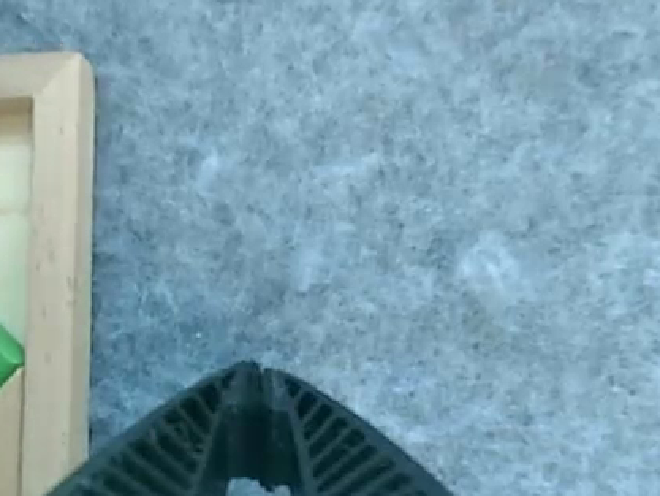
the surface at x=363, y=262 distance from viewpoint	14 centimeters
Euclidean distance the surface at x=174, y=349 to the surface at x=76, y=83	6 centimeters
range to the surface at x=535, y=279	14 centimeters
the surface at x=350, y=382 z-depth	14 centimeters
